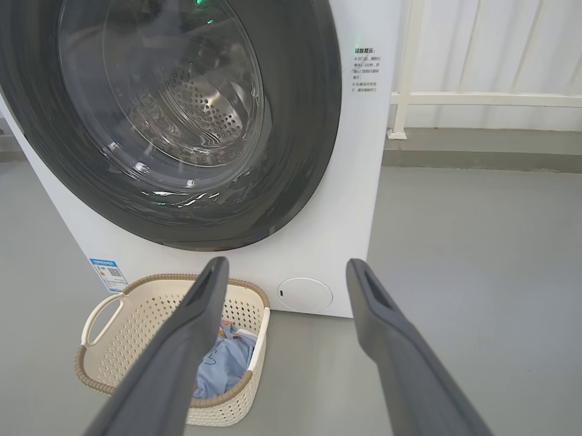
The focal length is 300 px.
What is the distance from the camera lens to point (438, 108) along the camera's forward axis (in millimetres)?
1223

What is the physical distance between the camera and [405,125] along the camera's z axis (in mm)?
1267

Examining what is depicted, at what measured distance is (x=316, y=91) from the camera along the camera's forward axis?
0.321m

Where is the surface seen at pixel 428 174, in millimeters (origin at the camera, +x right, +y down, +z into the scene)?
(501, -158, 1120)

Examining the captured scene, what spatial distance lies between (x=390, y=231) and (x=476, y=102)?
67.1cm

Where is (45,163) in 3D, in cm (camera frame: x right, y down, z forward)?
(-38.2, -8.5, 44.2)

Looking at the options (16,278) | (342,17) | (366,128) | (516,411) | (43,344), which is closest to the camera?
(342,17)

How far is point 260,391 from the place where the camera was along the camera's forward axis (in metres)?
0.508

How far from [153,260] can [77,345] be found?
0.247 m

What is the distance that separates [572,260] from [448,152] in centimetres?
52.4

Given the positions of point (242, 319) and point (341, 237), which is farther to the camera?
point (242, 319)

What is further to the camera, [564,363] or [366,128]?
[564,363]

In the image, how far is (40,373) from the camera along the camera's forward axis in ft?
1.789

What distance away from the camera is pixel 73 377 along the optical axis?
0.536 metres

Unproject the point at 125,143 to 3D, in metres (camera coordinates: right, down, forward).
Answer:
(-0.267, -0.120, 0.469)

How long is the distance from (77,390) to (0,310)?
36.2cm

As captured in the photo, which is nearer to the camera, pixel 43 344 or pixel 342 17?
pixel 342 17

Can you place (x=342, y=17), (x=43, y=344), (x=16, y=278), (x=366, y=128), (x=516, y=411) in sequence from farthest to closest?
1. (x=16, y=278)
2. (x=43, y=344)
3. (x=516, y=411)
4. (x=366, y=128)
5. (x=342, y=17)

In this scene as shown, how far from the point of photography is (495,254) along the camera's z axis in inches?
29.87

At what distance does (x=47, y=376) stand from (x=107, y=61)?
583 millimetres

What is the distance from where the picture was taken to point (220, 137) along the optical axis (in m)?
0.459

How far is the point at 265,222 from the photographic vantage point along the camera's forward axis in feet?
1.423

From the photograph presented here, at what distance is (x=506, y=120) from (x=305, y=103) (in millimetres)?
1246
